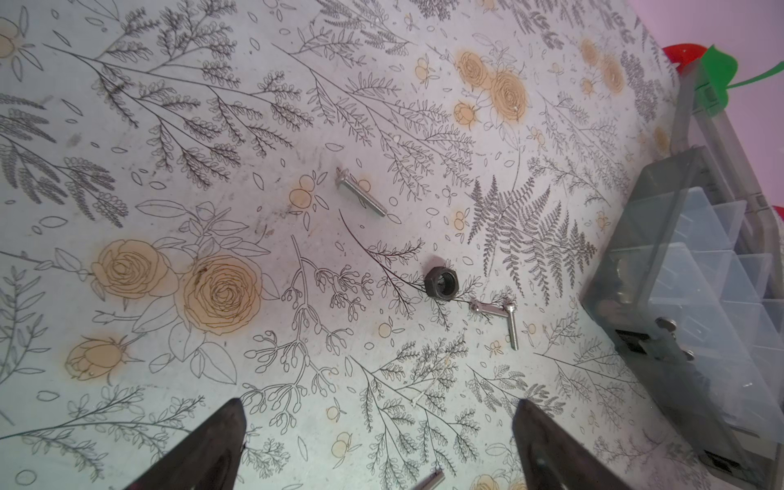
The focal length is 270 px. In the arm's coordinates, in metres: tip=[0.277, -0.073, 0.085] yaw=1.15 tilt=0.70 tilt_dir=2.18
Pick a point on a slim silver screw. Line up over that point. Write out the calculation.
Slim silver screw: at (363, 195)
Where the gripper would land: (332, 358)
Gap right in the picture ~ 0.016 m
Gap up in the picture ~ 0.094 m
Picture right, in the arm's axes = (cos(yaw), sin(yaw)) = (cos(1.15), sin(1.15)) = (0.408, 0.913)
Picture up, in the arm's axes = (-sin(yaw), cos(yaw)) = (-0.913, 0.408)
Move = gap right * picture right + gap up * picture up = 0.016 * (0.408, 0.913) + 0.094 * (-0.913, 0.408) = (-0.079, 0.053) m
Goal = tip + move = (0.277, -0.073) + (-0.079, 0.053) = (0.198, -0.020) m
Length of the move = sqrt((-0.079)**2 + 0.053**2) = 0.095 m
Already lined up (within 0.02 m)? 0.095 >= 0.02, so no
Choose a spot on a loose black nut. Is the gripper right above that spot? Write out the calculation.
Loose black nut: at (441, 283)
Where the gripper would land: (332, 358)
Gap right in the picture ~ 0.076 m
Gap up in the picture ~ 0.042 m
Picture right, in the arm's axes = (cos(yaw), sin(yaw)) = (cos(1.15), sin(1.15)) = (0.408, 0.913)
Picture up, in the arm's axes = (-sin(yaw), cos(yaw)) = (-0.913, 0.408)
Move = gap right * picture right + gap up * picture up = 0.076 * (0.408, 0.913) + 0.042 * (-0.913, 0.408) = (-0.007, 0.087) m
Goal = tip + move = (0.277, -0.073) + (-0.007, 0.087) = (0.270, 0.014) m
Length of the move = sqrt((-0.007)**2 + 0.087**2) = 0.087 m
Lined up (within 0.02 m)? 0.087 >= 0.02, so no
